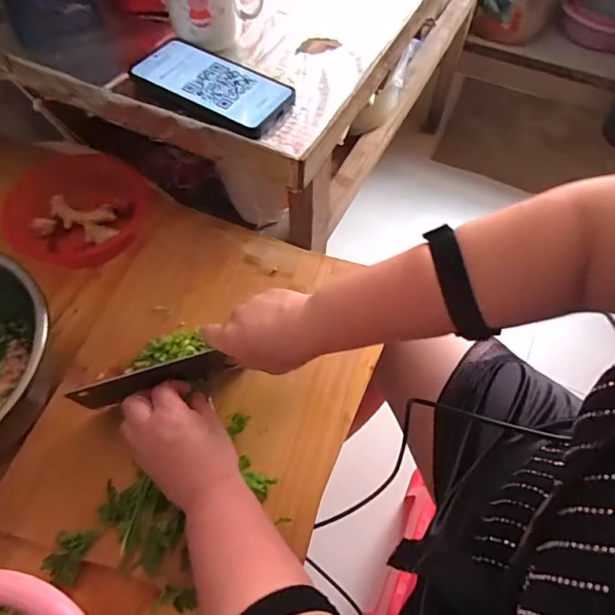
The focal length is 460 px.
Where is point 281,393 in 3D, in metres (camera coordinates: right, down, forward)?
(-0.028, 0.092, 0.497)

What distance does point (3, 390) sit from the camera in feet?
1.432

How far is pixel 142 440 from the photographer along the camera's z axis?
0.409 metres

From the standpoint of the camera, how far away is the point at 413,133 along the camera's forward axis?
5.087 feet

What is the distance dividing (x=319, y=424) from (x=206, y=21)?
436 millimetres

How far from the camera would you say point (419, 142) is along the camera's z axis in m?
1.538

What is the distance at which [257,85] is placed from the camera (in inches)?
18.33

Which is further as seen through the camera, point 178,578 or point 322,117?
point 322,117

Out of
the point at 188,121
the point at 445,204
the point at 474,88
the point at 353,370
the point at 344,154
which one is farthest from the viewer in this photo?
the point at 474,88

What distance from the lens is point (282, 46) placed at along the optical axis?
52.7 centimetres

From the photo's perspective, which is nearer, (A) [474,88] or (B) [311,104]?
(B) [311,104]

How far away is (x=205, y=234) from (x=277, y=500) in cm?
33.2

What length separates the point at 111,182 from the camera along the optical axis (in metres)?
0.646

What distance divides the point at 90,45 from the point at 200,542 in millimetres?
530

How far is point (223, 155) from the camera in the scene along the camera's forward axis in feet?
1.546

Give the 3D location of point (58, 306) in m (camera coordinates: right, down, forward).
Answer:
(-0.300, -0.001, 0.555)

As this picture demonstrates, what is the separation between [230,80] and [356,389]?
0.349 m

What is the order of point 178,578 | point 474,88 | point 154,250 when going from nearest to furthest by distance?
point 178,578 → point 154,250 → point 474,88

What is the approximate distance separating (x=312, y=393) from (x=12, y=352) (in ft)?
1.048

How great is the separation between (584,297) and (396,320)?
129mm

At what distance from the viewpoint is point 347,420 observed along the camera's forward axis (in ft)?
1.610

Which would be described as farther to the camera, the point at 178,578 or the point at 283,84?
the point at 283,84

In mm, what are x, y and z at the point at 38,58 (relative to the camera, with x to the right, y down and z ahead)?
(-297, -275, 509)
